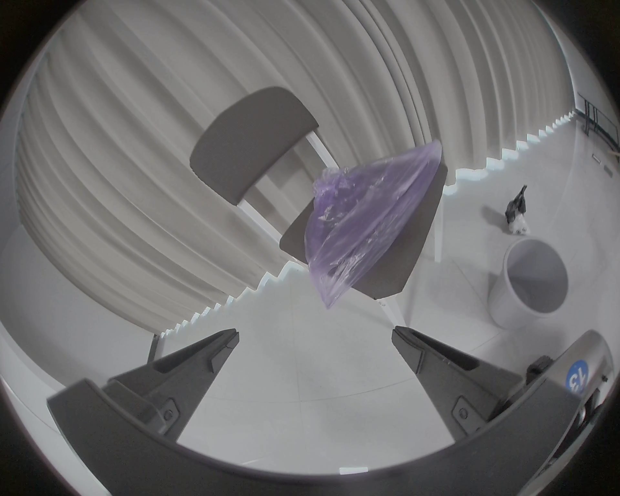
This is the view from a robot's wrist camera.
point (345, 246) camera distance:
12 inches
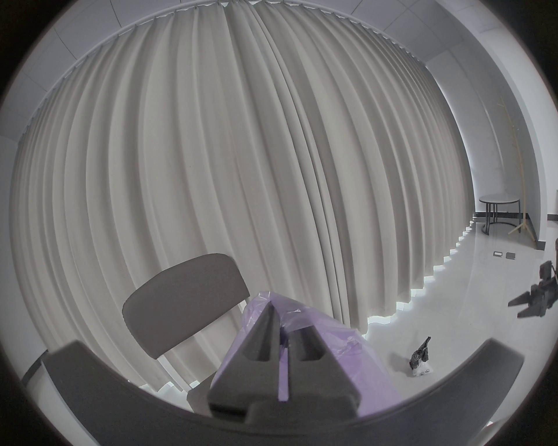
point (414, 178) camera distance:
28 inches
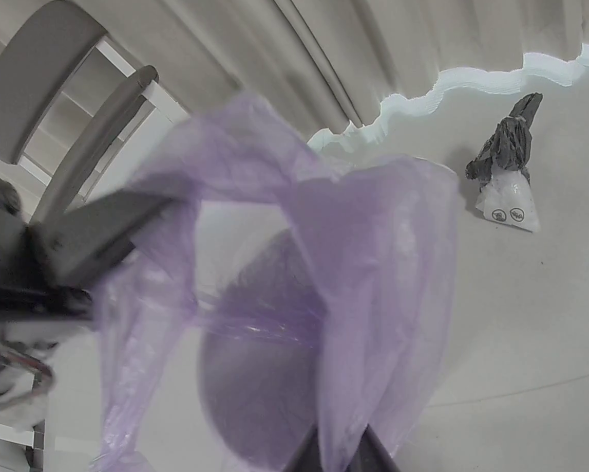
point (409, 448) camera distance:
11 inches
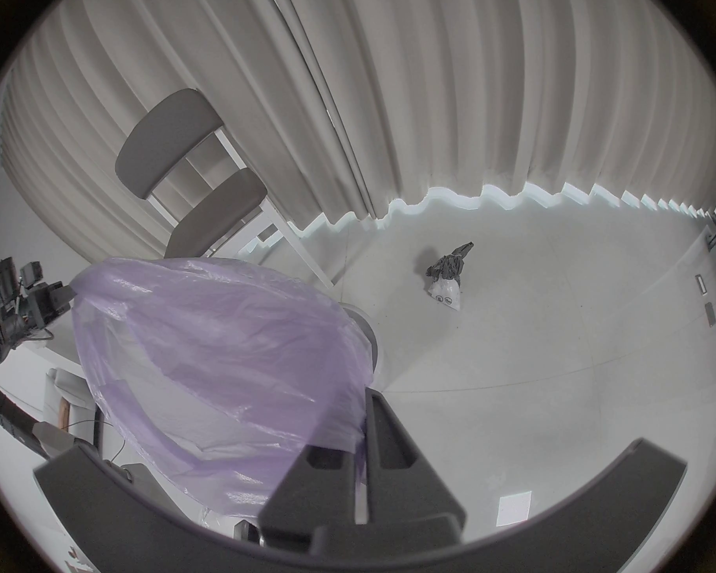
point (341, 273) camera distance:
31 inches
